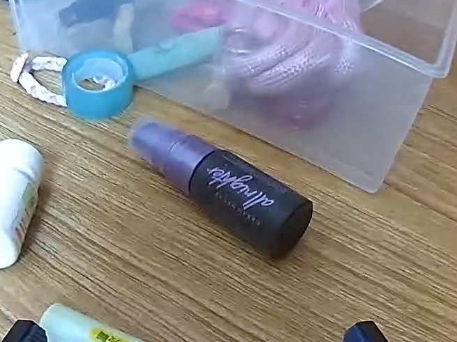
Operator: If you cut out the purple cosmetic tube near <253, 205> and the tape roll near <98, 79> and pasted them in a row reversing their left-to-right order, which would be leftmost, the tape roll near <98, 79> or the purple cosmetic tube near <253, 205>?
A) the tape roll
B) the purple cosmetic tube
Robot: B
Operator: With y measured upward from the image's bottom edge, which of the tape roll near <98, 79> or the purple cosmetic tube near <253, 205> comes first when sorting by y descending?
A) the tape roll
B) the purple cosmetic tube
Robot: A
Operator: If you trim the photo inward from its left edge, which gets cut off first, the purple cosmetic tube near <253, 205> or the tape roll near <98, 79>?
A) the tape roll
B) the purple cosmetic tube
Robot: A
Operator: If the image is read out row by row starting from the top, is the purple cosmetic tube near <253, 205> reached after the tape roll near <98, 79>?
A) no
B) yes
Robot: B
